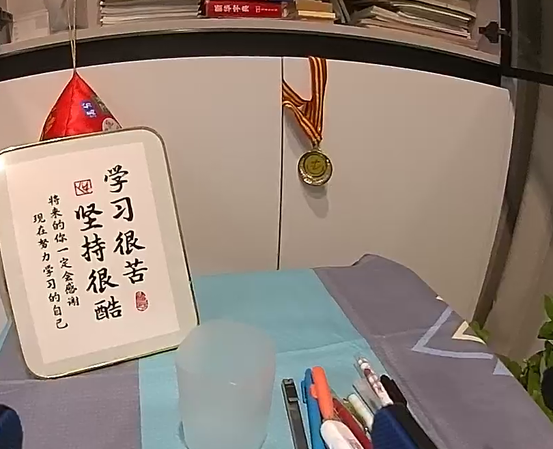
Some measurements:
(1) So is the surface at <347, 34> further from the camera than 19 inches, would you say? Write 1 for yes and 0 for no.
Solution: 1
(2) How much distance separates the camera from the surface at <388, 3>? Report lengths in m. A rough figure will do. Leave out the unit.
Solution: 0.81
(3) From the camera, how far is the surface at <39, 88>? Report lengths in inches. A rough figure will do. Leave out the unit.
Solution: 24
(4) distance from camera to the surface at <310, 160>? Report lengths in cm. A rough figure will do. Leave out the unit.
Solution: 75
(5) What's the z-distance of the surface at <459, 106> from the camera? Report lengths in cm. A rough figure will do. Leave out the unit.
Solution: 78
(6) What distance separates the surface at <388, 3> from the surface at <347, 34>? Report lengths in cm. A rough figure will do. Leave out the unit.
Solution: 21
